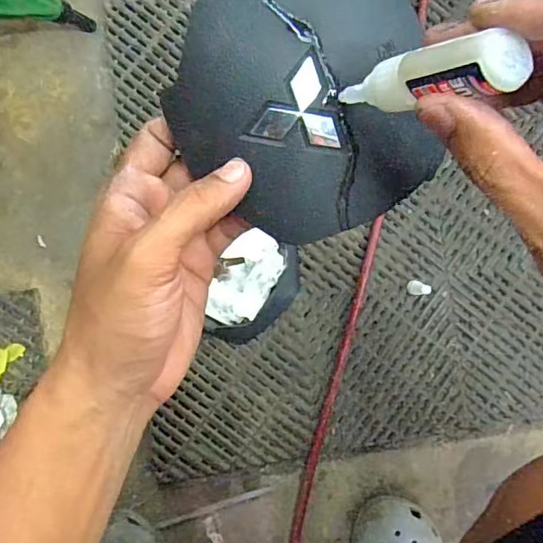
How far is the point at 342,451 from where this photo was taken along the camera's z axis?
0.671 meters

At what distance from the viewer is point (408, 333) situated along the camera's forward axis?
2.217 ft

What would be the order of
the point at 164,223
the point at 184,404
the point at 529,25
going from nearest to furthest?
1. the point at 529,25
2. the point at 164,223
3. the point at 184,404

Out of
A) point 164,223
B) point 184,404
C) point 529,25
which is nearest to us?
point 529,25

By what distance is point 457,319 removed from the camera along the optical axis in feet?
2.234

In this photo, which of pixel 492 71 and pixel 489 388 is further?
pixel 489 388

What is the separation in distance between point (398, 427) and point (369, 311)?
0.512 feet

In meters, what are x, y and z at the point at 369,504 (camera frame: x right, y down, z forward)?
(0.121, 0.288, 0.652)

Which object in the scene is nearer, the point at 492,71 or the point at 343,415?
the point at 492,71

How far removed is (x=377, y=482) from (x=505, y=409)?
0.196m

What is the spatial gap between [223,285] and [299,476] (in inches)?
10.87

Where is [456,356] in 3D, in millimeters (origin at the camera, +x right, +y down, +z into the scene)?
(246, 112, 682)

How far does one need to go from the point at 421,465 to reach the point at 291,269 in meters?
0.333

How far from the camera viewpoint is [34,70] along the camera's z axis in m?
0.640

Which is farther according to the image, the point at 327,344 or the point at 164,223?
the point at 327,344

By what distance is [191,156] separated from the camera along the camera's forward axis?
0.251 m

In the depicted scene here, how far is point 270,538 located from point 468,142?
0.635m

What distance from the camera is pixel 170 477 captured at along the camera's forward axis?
639 millimetres

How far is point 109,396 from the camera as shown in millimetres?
232

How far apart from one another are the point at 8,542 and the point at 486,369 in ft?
2.002

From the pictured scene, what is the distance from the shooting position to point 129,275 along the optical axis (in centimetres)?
21.3

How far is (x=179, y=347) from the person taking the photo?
264mm

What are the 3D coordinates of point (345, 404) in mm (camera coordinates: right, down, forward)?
(95, 170, 666)
